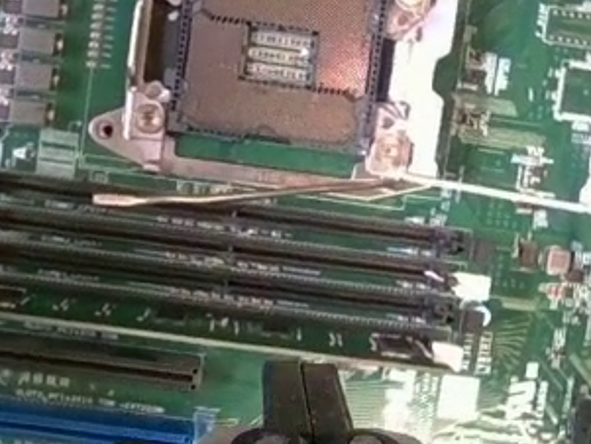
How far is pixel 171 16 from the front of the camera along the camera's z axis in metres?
0.22

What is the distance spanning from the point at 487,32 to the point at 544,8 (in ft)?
0.06

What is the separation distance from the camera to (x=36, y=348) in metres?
0.22

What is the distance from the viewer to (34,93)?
0.712ft

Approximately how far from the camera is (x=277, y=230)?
0.23m

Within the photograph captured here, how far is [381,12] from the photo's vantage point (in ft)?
0.72

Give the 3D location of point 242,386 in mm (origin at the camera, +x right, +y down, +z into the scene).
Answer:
(-16, 49, 234)

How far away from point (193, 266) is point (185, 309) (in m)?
0.01

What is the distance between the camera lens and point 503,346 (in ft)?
0.79

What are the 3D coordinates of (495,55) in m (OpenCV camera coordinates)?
(0.059, -0.049, 0.228)

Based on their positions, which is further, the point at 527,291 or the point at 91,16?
the point at 527,291

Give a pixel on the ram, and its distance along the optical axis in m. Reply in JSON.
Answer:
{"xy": [207, 331], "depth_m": 0.224}

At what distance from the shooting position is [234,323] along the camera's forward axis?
224mm

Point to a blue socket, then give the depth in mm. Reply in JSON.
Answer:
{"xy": [38, 423], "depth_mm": 219}

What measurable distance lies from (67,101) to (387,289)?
0.11 metres

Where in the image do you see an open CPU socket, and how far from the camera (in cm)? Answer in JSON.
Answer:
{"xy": [273, 48], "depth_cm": 22.1}

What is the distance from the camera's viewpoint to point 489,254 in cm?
23.5

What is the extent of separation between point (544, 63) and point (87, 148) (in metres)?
0.14
